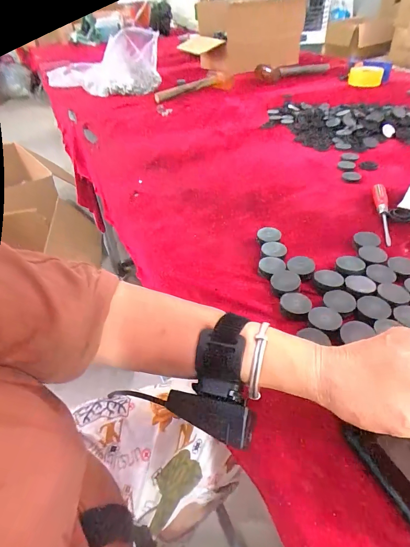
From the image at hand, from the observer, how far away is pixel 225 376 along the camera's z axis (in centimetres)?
25.4

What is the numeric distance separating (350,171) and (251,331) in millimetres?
478

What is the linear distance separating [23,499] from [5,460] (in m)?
0.02

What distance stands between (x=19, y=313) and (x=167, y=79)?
1.96 m

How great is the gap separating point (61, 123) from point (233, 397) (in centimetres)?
134.0

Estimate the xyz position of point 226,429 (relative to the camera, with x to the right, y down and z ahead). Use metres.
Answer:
(0.017, 0.120, 0.252)

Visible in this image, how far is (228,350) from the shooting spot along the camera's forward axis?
0.25 metres

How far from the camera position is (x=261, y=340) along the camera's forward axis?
0.805ft

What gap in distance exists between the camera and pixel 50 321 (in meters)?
0.23

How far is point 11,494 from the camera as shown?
17.9cm

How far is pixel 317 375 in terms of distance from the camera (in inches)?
9.09

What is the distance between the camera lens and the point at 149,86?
120.1cm

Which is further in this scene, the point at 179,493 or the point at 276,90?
the point at 276,90

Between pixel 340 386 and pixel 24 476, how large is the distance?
204 mm

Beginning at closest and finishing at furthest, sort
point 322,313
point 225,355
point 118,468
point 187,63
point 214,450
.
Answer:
point 225,355 → point 322,313 → point 118,468 → point 214,450 → point 187,63

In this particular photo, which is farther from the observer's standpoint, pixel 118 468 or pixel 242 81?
pixel 242 81

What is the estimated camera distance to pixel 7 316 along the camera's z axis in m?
0.21

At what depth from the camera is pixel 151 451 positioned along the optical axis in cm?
39.8

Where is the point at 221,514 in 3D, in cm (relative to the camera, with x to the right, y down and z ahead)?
(3.5, 49.5, 67.3)

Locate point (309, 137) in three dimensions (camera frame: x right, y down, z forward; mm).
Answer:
(250, -325, 783)

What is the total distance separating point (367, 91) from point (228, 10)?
0.60m

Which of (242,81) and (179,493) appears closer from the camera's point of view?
(179,493)

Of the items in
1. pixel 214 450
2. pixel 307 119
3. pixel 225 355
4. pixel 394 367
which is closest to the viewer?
pixel 394 367
